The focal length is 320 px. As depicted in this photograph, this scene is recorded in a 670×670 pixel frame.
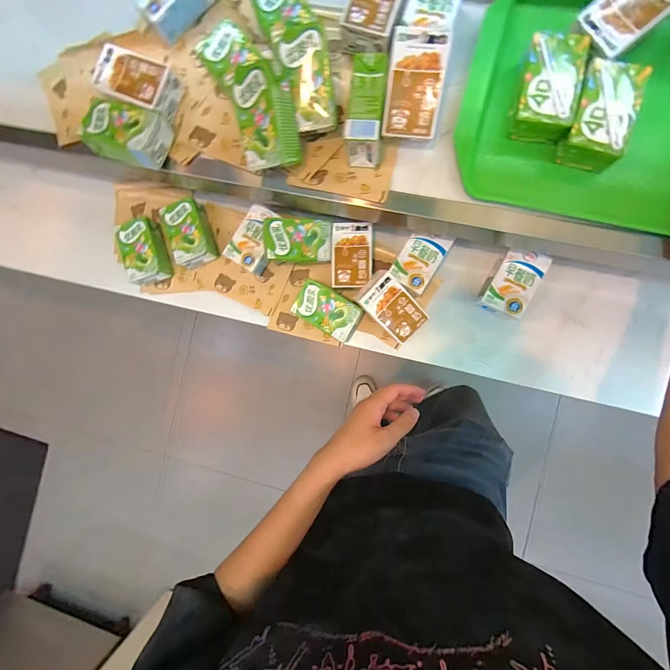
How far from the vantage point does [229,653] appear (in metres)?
0.234

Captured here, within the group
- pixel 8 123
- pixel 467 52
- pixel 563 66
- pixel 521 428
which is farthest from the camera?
pixel 521 428

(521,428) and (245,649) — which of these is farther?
(521,428)

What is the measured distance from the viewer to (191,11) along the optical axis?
47.1cm

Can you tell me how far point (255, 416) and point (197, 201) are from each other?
117.0 centimetres

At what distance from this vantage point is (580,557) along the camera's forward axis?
1.161 m

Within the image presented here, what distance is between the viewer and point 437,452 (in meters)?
0.608

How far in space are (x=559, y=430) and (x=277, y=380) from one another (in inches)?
47.28

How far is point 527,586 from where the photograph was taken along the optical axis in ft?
0.927

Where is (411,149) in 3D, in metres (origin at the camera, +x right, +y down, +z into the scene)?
(0.107, -0.260, 0.448)

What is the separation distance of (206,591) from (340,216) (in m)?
0.523

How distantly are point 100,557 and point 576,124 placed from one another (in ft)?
7.438

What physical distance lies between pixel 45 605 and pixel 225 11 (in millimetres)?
2328

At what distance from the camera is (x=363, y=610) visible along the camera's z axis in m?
0.276

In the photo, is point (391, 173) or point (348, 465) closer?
point (348, 465)

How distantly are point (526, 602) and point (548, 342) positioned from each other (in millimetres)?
389

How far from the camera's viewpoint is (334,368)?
4.614ft

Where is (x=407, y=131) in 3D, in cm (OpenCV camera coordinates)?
(9.2, -25.9, 40.8)

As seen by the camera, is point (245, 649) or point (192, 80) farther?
point (192, 80)

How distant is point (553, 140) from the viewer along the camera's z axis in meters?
0.409

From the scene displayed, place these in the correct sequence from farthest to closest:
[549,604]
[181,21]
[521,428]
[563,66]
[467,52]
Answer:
1. [521,428]
2. [181,21]
3. [467,52]
4. [563,66]
5. [549,604]

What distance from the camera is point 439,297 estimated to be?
545 mm

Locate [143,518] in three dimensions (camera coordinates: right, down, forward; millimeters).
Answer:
(-970, 927, 1620)
